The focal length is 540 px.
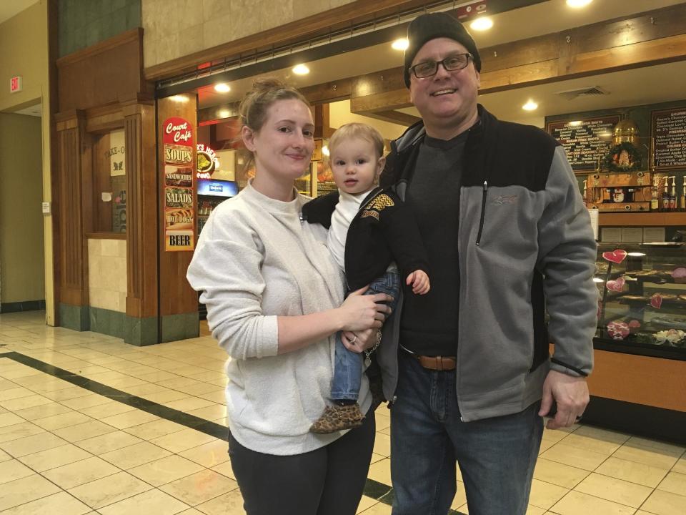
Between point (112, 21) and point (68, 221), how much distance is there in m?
2.78

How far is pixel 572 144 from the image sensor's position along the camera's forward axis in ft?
26.4

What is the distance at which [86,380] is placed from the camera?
5113 mm

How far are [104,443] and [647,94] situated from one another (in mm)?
7162

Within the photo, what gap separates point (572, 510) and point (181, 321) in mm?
5327

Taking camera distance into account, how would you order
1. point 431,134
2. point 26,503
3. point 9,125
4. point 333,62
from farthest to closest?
point 9,125, point 333,62, point 26,503, point 431,134

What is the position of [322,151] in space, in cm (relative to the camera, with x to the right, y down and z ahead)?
(-32, -169, 862)

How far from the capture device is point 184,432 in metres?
3.82

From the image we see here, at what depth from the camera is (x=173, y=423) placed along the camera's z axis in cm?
399

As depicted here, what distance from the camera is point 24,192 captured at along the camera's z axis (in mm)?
9375

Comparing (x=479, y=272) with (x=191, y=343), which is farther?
(x=191, y=343)

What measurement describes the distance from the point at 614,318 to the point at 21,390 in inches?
195

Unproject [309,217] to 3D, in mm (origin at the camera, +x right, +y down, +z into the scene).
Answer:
(-99, -118, 1614)

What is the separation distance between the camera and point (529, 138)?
4.84ft

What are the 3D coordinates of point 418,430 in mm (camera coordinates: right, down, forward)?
(223, 511, 1604)

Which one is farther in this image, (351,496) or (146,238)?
(146,238)

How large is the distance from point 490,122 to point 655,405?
2966mm

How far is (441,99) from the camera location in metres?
1.49

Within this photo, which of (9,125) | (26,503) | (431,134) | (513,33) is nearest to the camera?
(431,134)

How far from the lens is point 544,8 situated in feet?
14.2

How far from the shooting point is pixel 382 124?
30.7ft

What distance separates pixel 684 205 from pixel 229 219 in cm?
726

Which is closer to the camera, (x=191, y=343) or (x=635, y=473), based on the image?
(x=635, y=473)
